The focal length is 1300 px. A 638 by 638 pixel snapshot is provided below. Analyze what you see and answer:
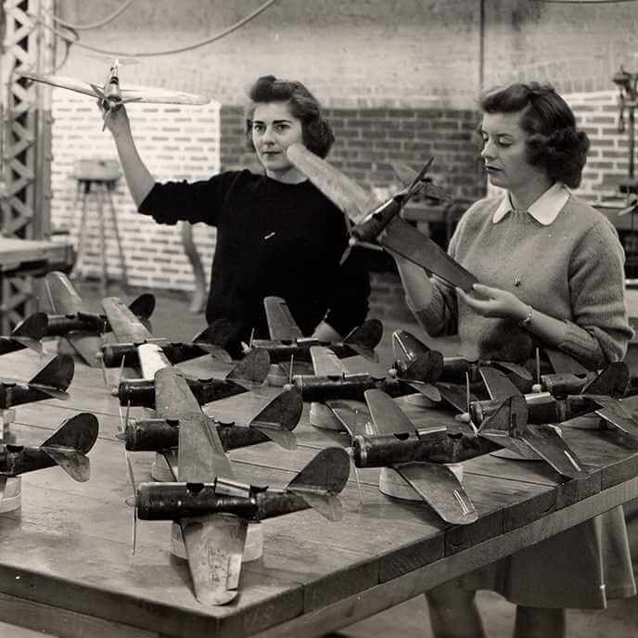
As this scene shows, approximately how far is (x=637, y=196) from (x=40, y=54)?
166 inches

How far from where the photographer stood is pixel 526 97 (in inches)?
146

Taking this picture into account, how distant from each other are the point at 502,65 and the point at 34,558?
7.95 metres

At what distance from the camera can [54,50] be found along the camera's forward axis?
10.4m

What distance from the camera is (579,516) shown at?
113 inches

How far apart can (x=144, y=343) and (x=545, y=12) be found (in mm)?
6600

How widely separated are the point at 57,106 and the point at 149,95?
781 cm

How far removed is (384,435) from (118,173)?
9207mm

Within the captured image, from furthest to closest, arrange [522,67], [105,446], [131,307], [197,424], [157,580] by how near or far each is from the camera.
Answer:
[522,67] > [131,307] > [105,446] > [197,424] > [157,580]

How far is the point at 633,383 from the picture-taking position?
11.4 ft

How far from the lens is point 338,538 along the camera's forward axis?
2432 millimetres

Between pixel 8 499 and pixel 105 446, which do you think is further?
pixel 105 446

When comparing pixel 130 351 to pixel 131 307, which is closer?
pixel 130 351

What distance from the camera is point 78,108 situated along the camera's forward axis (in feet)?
38.0

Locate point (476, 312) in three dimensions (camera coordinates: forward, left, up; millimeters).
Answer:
(3752, -453, 17)

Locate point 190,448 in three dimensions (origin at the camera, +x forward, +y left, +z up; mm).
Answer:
(2533, 250, -252)

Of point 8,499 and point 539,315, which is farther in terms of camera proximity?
point 539,315

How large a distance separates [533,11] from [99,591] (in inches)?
316

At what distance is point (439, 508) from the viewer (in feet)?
8.18

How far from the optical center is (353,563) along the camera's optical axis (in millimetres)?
2291

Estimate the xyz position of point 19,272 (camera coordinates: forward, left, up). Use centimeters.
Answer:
(740, 170, 27)

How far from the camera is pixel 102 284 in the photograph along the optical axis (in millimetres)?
11664

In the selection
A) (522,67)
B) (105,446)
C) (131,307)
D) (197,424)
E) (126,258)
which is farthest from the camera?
(126,258)
